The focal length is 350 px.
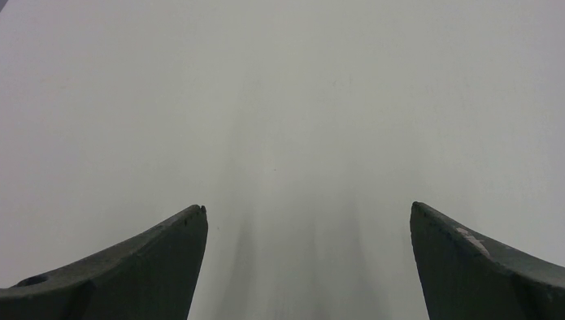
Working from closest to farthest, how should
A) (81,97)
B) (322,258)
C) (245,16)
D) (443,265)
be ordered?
(443,265)
(322,258)
(81,97)
(245,16)

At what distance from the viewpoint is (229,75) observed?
266 mm

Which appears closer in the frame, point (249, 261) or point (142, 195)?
point (249, 261)

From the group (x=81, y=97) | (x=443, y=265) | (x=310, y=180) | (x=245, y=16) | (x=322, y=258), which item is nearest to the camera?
(x=443, y=265)

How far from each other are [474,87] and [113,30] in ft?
0.938

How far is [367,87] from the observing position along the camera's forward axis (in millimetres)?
251

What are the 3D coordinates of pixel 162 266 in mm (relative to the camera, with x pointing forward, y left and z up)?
(105, 35, -31)

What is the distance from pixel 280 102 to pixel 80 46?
6.73 inches

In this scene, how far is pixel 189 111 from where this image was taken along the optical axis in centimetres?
25.3

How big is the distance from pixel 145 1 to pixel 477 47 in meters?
0.279

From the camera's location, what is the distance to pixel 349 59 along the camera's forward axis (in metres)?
0.266

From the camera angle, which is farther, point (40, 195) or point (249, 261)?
point (40, 195)

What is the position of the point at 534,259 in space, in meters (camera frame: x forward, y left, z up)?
(0.080, -0.062, -0.024)

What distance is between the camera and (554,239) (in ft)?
0.616

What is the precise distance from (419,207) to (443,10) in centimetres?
22.4

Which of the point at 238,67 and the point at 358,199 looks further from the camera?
the point at 238,67

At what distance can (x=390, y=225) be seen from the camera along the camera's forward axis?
201mm

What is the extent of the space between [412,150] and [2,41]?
329 mm

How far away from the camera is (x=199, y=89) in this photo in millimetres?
262

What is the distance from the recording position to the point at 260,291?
0.622ft

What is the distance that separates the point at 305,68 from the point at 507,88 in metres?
0.148

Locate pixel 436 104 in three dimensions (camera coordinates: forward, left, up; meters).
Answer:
(0.240, -0.109, 0.039)

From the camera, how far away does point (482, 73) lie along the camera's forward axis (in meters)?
0.250
